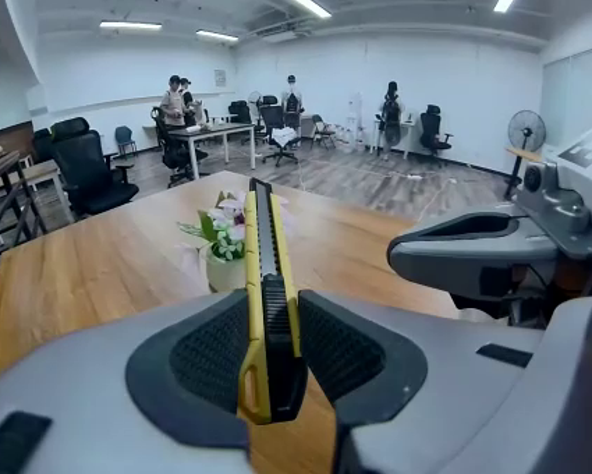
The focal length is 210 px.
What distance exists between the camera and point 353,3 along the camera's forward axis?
2679 mm

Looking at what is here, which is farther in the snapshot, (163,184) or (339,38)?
(339,38)

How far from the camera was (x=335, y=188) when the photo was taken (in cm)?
278.3

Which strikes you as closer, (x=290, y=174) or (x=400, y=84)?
(x=290, y=174)

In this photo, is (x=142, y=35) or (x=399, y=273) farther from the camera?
(x=142, y=35)

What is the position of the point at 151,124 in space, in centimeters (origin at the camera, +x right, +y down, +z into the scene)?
(-364.2, -271.8, 402.8)

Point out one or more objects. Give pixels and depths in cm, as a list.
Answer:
- utility knife (265, 258): 12.4 cm

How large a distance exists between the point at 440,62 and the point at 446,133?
151.1cm

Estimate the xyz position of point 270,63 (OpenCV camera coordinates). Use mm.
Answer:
(-590, -4825, 4611)

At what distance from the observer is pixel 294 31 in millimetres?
3663

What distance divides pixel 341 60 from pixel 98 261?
18.714 ft

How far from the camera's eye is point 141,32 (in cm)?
259.0

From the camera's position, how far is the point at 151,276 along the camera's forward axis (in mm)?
389

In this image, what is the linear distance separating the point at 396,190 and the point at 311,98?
3.584m

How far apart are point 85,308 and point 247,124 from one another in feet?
10.607

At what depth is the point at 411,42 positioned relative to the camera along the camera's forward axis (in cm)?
306.3

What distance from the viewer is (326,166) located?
3.546 m

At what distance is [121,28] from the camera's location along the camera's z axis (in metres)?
2.200
